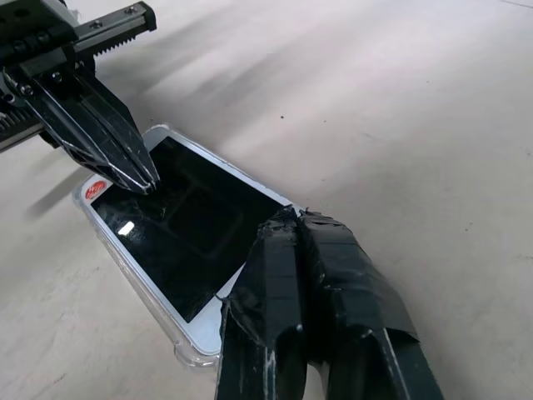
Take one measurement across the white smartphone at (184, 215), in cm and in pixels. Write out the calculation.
Actual size ~ 6.6 cm
Edge pixels: (137, 292), (220, 158)
Size in pixels = sqrt((220 - 137)**2 + (292 - 158)**2) = 158 px
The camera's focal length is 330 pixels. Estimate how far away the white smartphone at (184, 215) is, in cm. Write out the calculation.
Distance from the camera = focal length * actual size / size in pixels = 330 * 6.6 / 158 = 13.8 cm
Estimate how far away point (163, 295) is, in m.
0.117
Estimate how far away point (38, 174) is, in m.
0.181
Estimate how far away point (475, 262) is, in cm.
10.4
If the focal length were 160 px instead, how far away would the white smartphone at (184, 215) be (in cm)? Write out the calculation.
Distance from the camera = focal length * actual size / size in pixels = 160 * 6.6 / 158 = 6.7 cm
